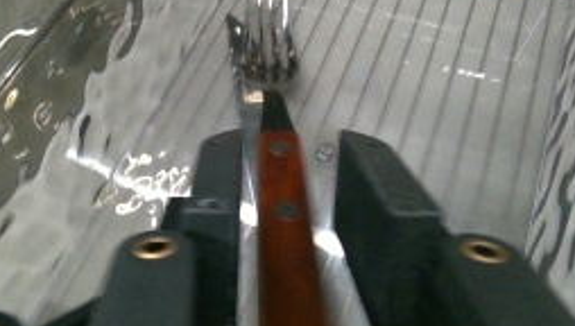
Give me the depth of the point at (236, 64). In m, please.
0.213
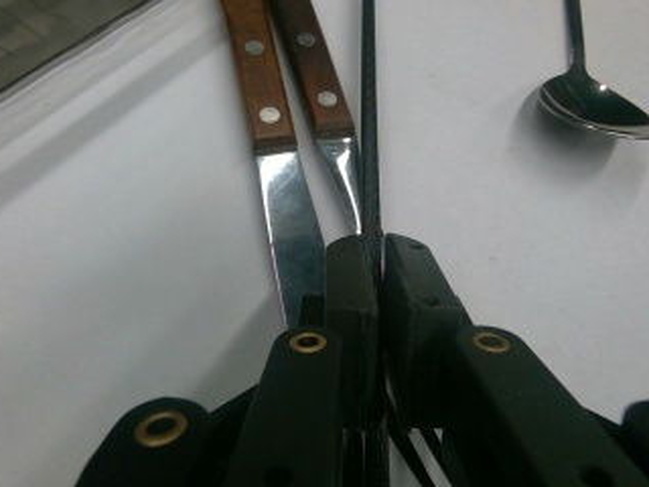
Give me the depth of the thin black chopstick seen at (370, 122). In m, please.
0.143
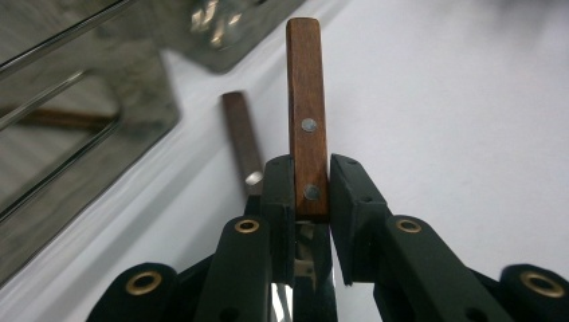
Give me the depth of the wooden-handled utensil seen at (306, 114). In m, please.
0.107
